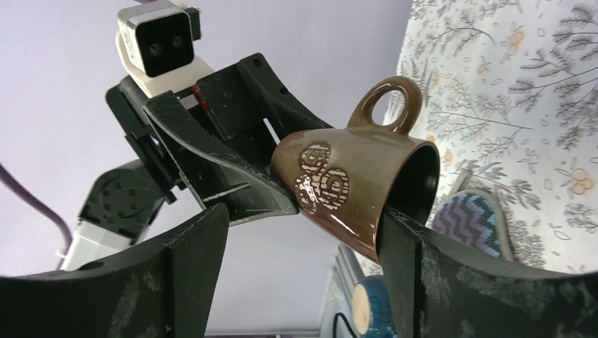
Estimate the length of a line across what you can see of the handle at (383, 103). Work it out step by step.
True size ≈ 3.1 cm
Edge pixels: (362, 100), (420, 108)
Size in pixels = sqrt((420 - 362)^2 + (108 - 100)^2) = 59 px
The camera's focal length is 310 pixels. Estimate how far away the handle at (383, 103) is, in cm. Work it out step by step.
Distance = focal length * true size / size in pixels = 310 * 3.1 / 59 = 16.3 cm
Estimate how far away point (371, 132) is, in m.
0.155
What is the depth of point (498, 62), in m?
0.290
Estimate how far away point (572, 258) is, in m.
0.210
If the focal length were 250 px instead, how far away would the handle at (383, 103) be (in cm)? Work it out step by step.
Distance = focal length * true size / size in pixels = 250 * 3.1 / 59 = 13.1 cm
